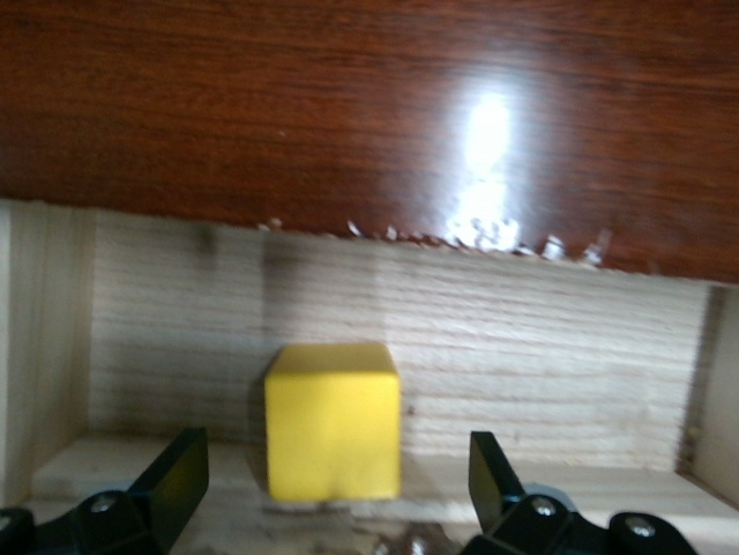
Comparing the block at [333, 417] with pixel [519, 43], the nearer to the camera is pixel [519, 43].
Looking at pixel [606, 282] and pixel [141, 519], the camera sits closer to pixel [141, 519].
In this photo, of pixel [226, 219] and pixel [211, 407], the one closer to the camera is pixel [226, 219].
The distance from the camera to pixel [228, 507] is 17.5 cm.
